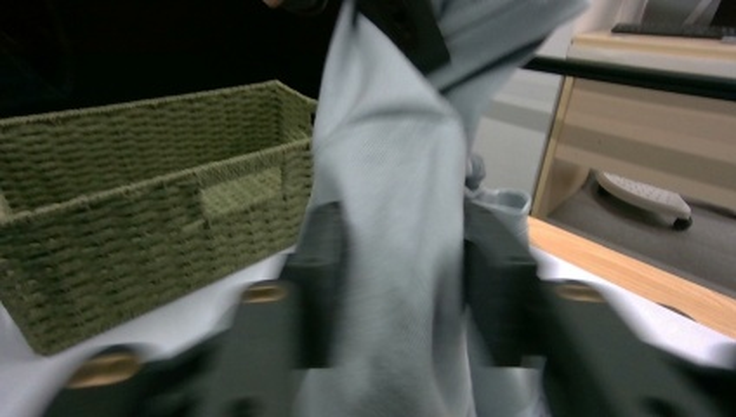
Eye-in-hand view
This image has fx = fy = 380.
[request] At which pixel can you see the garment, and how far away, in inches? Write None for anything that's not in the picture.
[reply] column 391, row 174, 3.8 inches
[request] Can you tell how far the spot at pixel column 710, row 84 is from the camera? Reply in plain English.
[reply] 30.9 inches, roughly.
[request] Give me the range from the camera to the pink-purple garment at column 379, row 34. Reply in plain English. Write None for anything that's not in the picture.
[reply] None
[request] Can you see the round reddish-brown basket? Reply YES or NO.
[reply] NO
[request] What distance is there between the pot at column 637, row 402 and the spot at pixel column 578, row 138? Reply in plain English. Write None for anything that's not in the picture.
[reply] None
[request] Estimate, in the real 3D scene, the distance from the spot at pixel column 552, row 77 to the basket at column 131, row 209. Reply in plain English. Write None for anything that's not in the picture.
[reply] About 52.5 inches.
